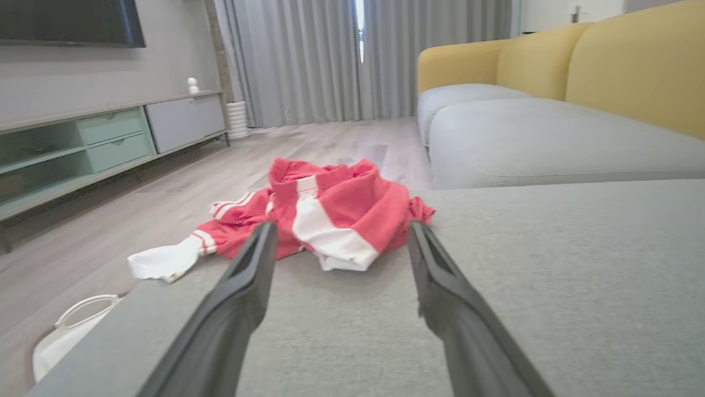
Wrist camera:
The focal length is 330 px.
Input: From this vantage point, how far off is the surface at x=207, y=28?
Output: Around 329.2cm.
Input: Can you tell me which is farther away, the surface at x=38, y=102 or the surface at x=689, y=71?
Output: The surface at x=38, y=102, it's more distant.
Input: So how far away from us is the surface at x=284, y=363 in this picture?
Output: About 23.0cm from the camera.
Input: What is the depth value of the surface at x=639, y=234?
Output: The surface at x=639, y=234 sits about 31.9cm away.
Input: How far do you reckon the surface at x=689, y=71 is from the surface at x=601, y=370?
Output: Roughly 105.9cm.
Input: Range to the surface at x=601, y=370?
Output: It's about 19.9cm away.
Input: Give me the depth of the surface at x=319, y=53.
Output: The surface at x=319, y=53 sits about 369.1cm away.
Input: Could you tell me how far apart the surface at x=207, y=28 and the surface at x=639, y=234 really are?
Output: 386.7cm or so.
